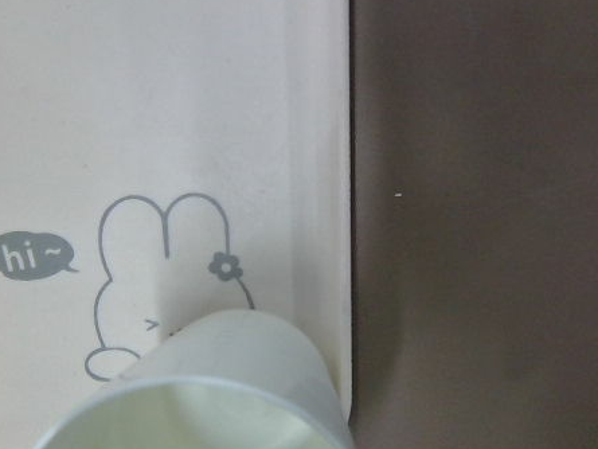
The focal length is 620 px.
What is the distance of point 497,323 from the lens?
8.01 inches

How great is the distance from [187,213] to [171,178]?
1.2 centimetres

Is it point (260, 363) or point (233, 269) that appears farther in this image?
point (233, 269)

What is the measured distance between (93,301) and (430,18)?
5.49 inches

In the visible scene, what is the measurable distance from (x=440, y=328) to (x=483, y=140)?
63 mm

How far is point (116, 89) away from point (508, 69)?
12.0cm

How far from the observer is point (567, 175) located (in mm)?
195

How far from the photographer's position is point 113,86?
19.6cm

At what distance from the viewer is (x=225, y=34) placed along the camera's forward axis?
192 mm

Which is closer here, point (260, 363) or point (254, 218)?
point (260, 363)

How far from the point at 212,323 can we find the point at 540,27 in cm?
13.4

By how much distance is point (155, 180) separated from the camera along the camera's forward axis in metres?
0.200

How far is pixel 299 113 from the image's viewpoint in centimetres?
19.4

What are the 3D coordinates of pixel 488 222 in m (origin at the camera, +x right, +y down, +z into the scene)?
(0.061, -0.001, 0.198)

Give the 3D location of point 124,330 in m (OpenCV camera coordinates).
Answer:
(-0.058, 0.035, 0.209)

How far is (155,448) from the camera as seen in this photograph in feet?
0.668

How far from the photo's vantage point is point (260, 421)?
211 millimetres

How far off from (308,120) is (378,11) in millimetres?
38

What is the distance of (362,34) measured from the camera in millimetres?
192

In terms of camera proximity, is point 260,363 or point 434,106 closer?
point 260,363

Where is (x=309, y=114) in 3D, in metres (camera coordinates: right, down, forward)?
(0.003, -0.033, 0.194)
